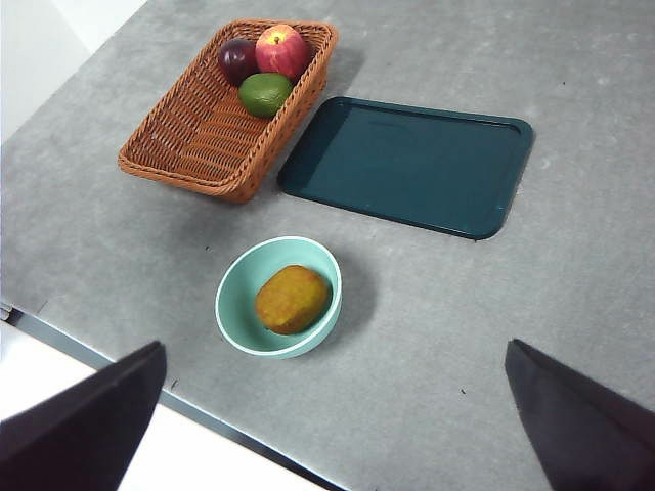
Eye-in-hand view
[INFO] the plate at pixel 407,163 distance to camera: 529 mm
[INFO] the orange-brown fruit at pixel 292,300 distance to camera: 422 mm
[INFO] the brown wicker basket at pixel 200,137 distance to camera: 634 mm
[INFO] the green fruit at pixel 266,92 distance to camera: 577 mm
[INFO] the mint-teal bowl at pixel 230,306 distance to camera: 434 mm
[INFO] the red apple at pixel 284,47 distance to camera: 588 mm
